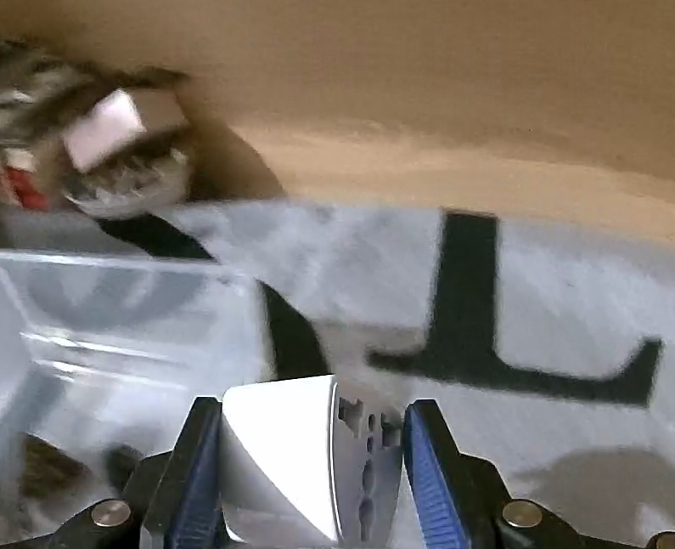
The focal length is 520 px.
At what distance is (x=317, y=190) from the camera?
1.406ft

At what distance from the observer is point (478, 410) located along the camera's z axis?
252 mm

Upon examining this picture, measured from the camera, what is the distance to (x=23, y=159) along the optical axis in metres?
0.34

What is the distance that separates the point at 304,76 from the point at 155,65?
126 mm

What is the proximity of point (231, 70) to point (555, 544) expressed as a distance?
1.274 ft

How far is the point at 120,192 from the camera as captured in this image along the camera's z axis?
355 mm

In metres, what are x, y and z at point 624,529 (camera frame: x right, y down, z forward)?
(0.133, 0.115, 0.192)

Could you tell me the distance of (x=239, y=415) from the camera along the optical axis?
0.11 metres

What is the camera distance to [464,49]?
333 millimetres

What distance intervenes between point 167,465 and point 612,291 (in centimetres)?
29.2

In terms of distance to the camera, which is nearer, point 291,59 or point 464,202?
point 291,59

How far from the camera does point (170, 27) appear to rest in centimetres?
36.4

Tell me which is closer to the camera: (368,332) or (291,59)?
(368,332)

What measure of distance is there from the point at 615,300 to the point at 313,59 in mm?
265

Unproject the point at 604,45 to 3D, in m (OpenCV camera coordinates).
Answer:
(0.184, -0.156, 0.300)

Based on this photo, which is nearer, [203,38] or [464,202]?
[203,38]

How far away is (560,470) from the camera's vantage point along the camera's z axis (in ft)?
0.73
